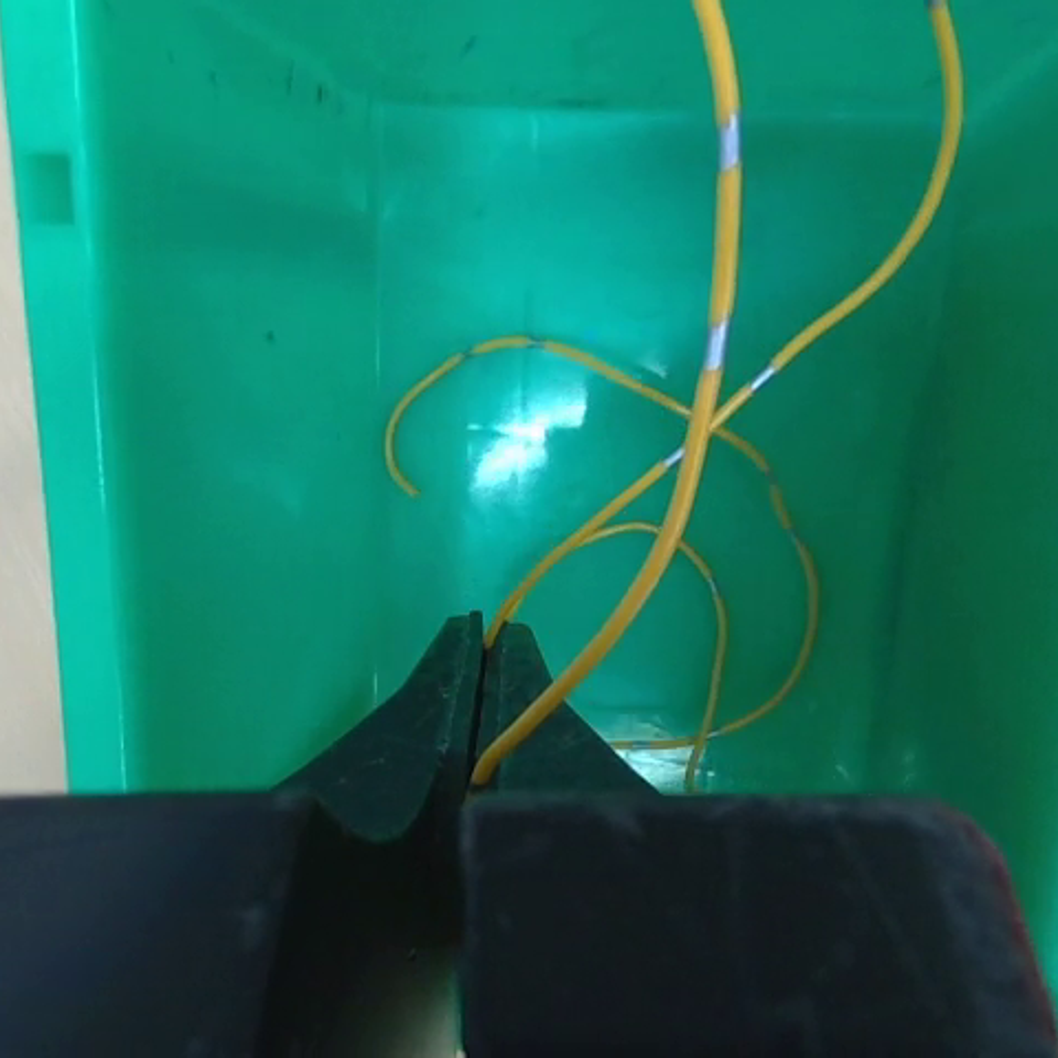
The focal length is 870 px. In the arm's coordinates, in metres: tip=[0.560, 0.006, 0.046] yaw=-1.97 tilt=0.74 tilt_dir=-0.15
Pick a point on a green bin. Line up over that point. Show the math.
Green bin: pixel (285, 203)
Spot straight below the gripper: (517, 606)
Gap right in the image ~ -0.022 m
Gap up in the image ~ 0.068 m
Image right, in the arm's axes = (cos(yaw), sin(yaw)) = (cos(-1.97), sin(-1.97)) = (-0.389, -0.921)
Image up, in the arm's axes = (-sin(yaw), cos(yaw)) = (0.921, -0.389)
Move = gap right * image right + gap up * image up = -0.022 * (-0.389, -0.921) + 0.068 * (0.921, -0.389) = (0.071, -0.006) m
Target = tip + move = (0.560, 0.006) + (0.071, -0.006) = (0.631, 0.000) m
Length of the move = sqrt(0.071**2 + (-0.006)**2) = 0.071 m
Lined up before the move (within 0.02 m)? 0.071 >= 0.02, so no
